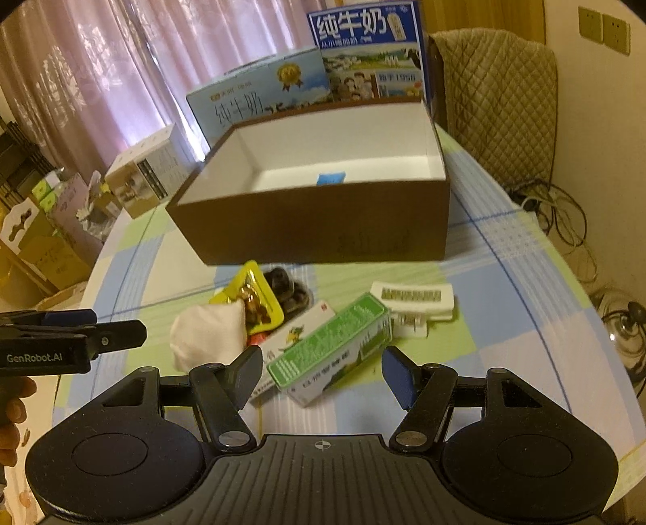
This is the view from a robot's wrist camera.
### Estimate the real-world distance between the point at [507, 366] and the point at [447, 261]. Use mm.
145 millimetres

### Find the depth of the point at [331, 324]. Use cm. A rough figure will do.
26 centimetres

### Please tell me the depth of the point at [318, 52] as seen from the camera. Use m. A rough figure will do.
0.46 metres

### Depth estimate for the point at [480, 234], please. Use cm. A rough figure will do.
35 centimetres

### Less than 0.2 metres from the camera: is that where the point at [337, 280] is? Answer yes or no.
No

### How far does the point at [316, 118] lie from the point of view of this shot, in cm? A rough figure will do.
46 centimetres

